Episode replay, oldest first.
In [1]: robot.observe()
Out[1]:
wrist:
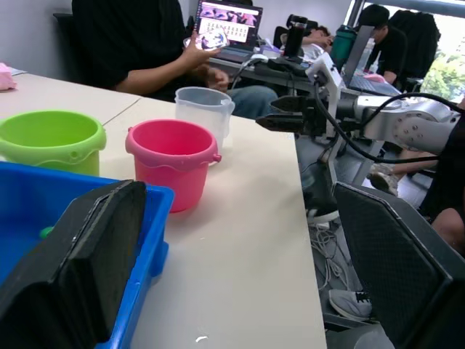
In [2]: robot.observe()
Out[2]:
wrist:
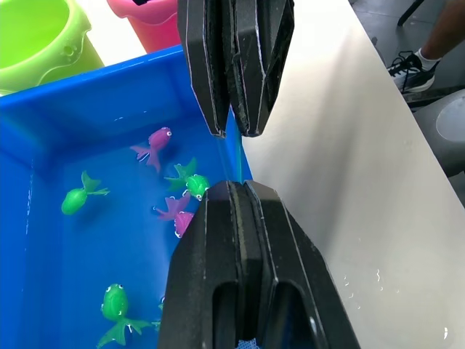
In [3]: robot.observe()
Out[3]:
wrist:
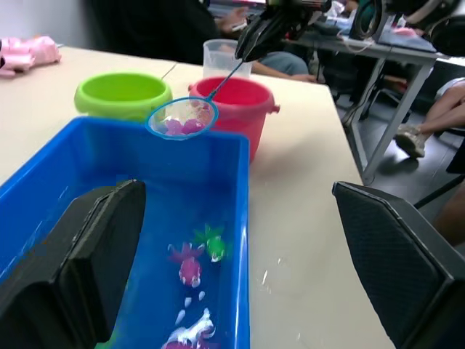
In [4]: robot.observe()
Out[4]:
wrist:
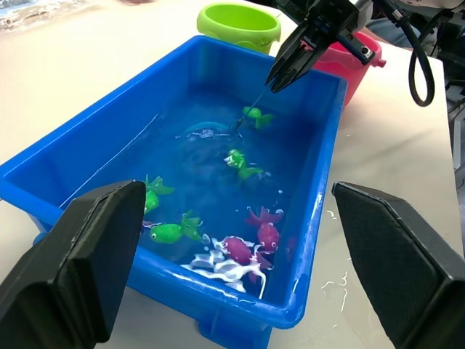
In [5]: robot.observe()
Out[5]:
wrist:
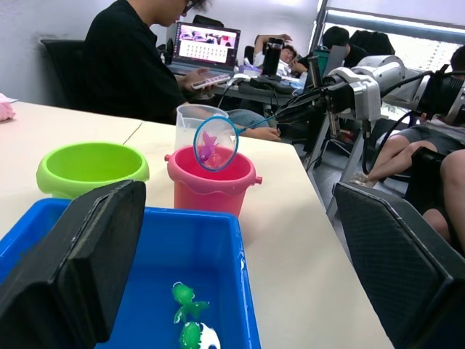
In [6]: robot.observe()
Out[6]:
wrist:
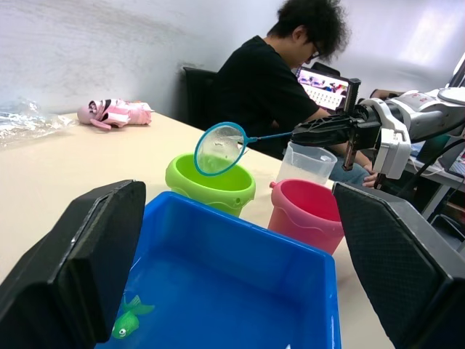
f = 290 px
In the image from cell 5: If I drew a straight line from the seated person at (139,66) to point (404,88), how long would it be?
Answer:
Approximately 75.1 centimetres.
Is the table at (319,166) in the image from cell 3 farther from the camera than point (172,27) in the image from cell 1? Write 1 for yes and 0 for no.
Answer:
0
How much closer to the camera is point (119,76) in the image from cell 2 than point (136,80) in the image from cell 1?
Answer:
74.1 centimetres.
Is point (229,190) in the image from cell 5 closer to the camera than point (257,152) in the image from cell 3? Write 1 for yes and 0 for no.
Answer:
1
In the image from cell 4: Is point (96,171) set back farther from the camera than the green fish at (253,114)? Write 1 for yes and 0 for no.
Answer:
0
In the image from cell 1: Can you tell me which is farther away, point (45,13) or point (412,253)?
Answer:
Point (45,13).
